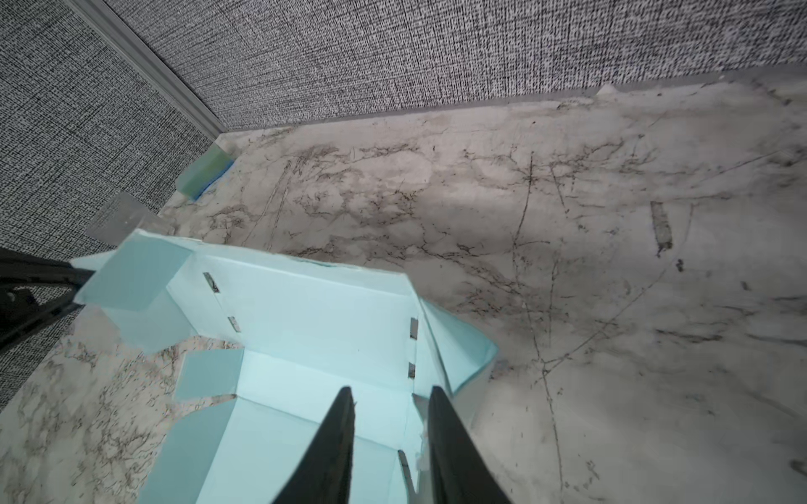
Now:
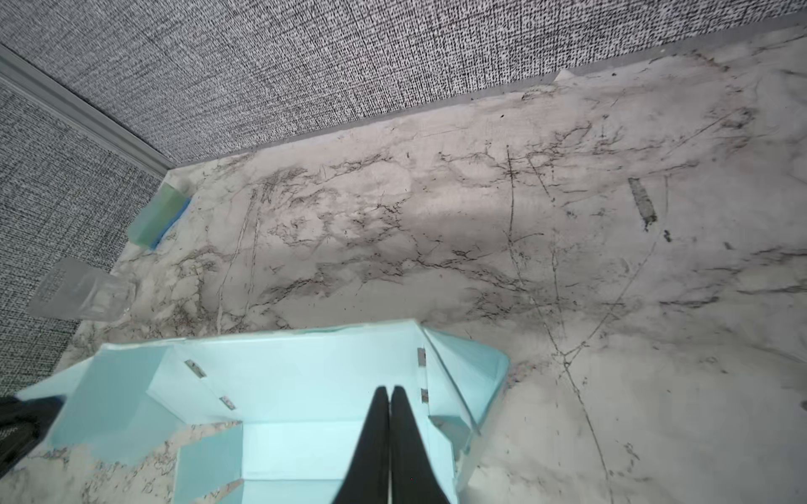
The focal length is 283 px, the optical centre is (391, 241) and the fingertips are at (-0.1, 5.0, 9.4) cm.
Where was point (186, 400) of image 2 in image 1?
[200, 311]
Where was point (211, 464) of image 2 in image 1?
[212, 373]
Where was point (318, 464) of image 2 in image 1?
[301, 404]
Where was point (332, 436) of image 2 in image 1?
[317, 384]
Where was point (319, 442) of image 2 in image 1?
[305, 385]
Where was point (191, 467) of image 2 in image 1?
[194, 370]
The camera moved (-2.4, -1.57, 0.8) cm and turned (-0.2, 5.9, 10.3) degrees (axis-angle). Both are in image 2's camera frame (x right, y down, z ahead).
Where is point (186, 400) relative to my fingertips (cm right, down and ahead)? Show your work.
In image 1: (200, 311)
Lens distortion: small, but non-square pixels can throw off triangulation
Estimated depth ≈ 20.5 cm
Right of the camera ≈ -14.9 cm
Down from the camera ≈ 10.9 cm
From the fingertips = (right, down, depth) − fingertips = (-14.9, 10.9, 20.5) − (-0.1, 5.0, 9.4) = (-14.8, 5.9, 11.1) cm
If I closed now, would that point be between the fingertips? no
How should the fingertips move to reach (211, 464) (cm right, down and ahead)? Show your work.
In image 1: (212, 373)
Lens distortion: small, but non-square pixels can throw off triangulation
Estimated depth ≈ 21.3 cm
Right of the camera ≈ -13.6 cm
Down from the camera ≈ 15.8 cm
From the fingertips = (right, down, depth) − fingertips = (-13.6, 15.8, 21.3) − (-0.1, 5.0, 9.4) = (-13.5, 10.8, 11.9) cm
If I closed now, would that point be between the fingertips? no
